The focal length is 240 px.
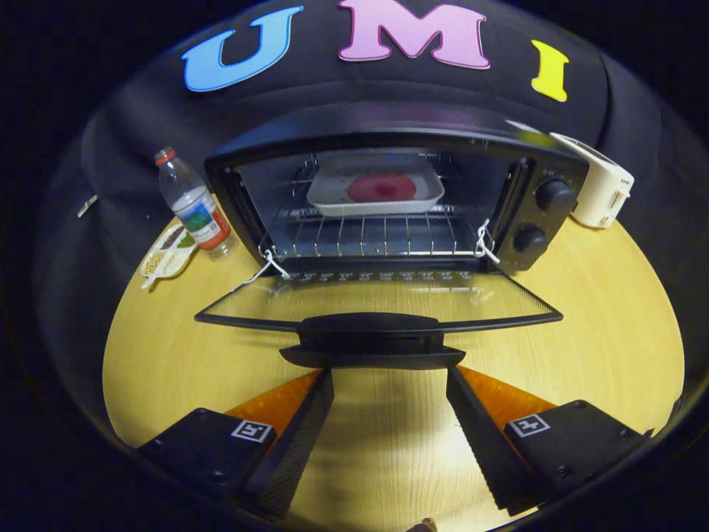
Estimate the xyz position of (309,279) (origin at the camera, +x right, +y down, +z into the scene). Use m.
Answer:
(-0.049, 0.017, 0.255)

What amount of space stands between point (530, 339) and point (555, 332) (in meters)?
0.035

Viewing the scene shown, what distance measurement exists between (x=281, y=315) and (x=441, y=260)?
0.176m

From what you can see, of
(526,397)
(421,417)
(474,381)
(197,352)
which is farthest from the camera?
(197,352)

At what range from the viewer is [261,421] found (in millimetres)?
77

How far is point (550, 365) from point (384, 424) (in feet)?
0.555

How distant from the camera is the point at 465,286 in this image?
0.762 feet

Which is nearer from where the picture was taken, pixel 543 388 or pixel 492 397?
pixel 492 397

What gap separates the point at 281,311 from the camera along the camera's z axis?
0.230 m

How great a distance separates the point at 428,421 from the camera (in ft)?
0.478

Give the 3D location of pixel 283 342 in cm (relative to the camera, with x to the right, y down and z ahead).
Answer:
(-7.2, 8.4, 21.6)

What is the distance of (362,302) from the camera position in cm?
23.2

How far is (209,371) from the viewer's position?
0.194 meters

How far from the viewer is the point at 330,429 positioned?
0.151 meters

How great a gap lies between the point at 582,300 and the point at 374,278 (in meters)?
0.259

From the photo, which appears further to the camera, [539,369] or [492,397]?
[539,369]

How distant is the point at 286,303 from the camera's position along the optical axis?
237 mm

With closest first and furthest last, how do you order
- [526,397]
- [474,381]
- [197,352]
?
[526,397] < [474,381] < [197,352]

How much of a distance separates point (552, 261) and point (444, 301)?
0.557 ft

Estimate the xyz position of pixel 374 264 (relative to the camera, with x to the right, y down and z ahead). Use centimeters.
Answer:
(2.0, -0.2, 24.6)

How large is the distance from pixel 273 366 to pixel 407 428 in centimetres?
13.6

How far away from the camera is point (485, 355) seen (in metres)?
0.175
